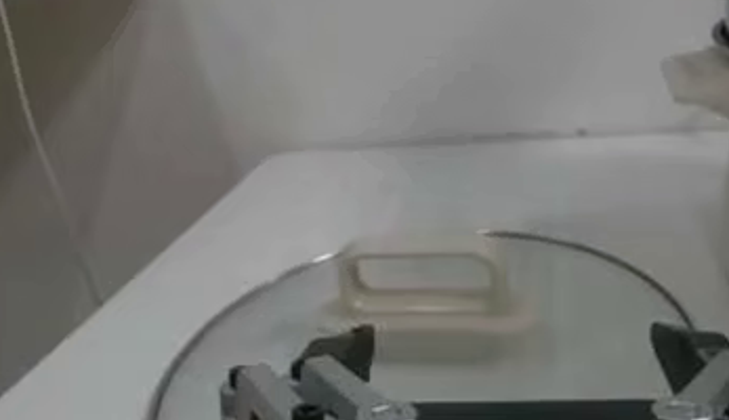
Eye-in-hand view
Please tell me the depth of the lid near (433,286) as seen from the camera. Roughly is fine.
378 millimeters
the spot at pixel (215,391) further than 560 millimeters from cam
no
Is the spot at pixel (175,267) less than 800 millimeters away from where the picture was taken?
yes
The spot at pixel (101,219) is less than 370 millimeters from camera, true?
no
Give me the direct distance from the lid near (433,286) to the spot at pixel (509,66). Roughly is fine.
370 millimeters
